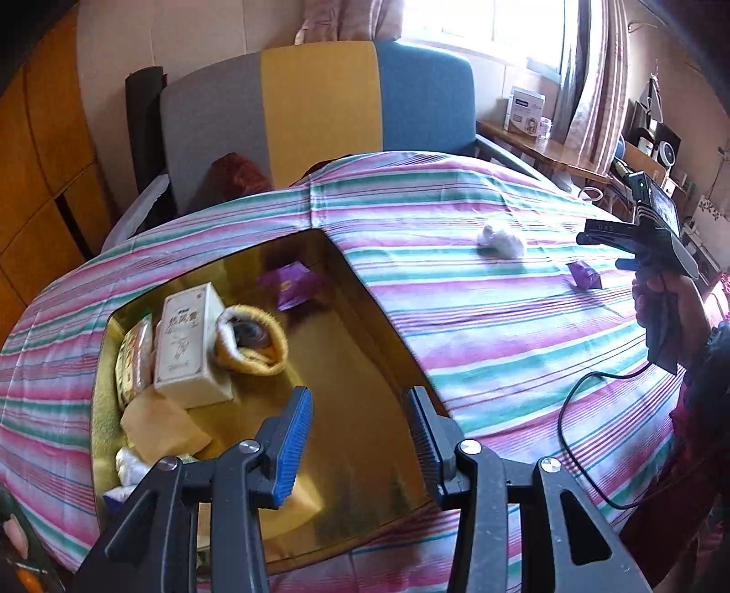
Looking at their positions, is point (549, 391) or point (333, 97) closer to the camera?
point (549, 391)

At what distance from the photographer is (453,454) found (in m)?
0.07

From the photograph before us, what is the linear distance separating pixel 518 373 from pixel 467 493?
0.21 meters

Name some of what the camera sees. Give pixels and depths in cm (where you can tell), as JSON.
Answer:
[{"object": "gold-lined box", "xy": [378, 319], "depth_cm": 22.3}, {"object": "purple packet", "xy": [294, 283], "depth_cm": 26.2}, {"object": "cable", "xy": [560, 426]}, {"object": "yellow sock roll", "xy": [251, 344], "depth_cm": 19.2}, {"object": "white carton", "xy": [189, 344], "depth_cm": 19.4}]

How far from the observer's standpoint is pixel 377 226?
1.268ft

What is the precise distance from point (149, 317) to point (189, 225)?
0.24 metres

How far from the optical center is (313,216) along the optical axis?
15.95 inches

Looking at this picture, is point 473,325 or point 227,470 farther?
point 473,325

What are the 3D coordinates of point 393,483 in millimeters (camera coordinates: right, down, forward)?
(25, 122, 180)

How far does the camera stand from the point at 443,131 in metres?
0.81

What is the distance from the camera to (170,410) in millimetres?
181

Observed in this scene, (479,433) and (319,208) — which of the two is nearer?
(479,433)

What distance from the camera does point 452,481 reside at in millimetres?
67

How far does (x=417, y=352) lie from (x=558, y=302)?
222 mm

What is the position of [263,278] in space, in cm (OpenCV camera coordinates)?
(-10.1, -4.2, 28.1)

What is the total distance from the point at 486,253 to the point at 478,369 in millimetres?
196

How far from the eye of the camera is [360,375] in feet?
0.78

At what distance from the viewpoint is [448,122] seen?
78.9 centimetres
